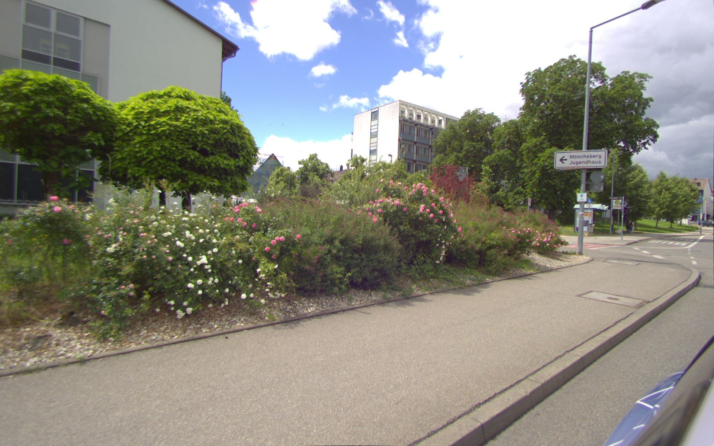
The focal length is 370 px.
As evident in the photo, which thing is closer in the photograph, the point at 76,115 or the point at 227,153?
the point at 76,115

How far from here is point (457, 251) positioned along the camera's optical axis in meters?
8.19

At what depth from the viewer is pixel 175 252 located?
4424 mm

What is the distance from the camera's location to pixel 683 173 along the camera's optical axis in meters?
63.2

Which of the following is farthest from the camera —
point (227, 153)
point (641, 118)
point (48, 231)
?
point (641, 118)

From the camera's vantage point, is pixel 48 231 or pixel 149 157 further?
pixel 149 157

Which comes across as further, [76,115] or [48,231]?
[76,115]

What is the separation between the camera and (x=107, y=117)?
8204mm

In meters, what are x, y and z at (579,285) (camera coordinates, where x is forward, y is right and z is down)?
(7.67, 4.73, 1.34)

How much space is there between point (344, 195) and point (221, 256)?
4.57 meters

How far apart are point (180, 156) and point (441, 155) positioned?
4593 centimetres

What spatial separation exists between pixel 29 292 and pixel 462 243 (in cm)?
727

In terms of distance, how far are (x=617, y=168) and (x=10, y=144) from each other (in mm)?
55630

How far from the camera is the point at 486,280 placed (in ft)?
25.0

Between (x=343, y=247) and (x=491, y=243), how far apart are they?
441 cm

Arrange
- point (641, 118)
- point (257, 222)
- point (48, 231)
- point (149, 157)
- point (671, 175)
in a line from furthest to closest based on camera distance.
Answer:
point (671, 175) → point (641, 118) → point (149, 157) → point (257, 222) → point (48, 231)

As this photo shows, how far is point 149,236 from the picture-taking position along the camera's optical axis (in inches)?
161

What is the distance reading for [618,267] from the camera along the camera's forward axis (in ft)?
34.3

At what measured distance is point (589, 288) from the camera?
7376 millimetres

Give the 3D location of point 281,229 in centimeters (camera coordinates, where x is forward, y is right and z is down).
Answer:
(527, -101, 15)

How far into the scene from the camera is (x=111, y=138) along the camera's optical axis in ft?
31.8

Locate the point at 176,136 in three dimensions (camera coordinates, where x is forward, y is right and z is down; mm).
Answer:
(8412, -4015, -1801)

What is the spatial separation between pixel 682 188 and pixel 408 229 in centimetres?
7047
